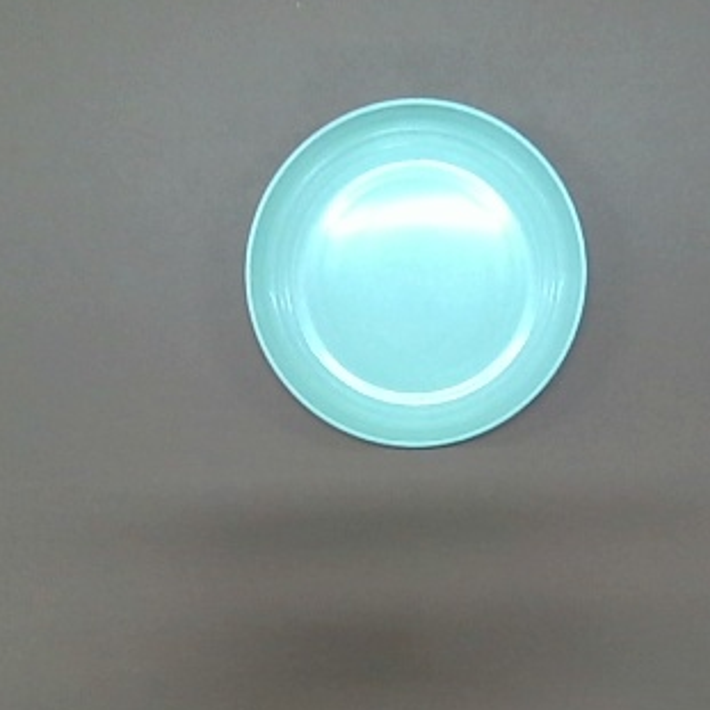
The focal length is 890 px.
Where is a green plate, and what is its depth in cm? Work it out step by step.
Location: (416, 252)
Edges: (416, 99), (416, 446)
Apparent size = 446 - 99 = 347 px
True size ≈ 19.8 cm
Depth = focal length × true size / apparent size = 890 × 19.8 / 347 = 50.8 cm
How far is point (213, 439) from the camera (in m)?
0.56
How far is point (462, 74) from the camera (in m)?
0.51
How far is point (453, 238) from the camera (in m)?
0.53
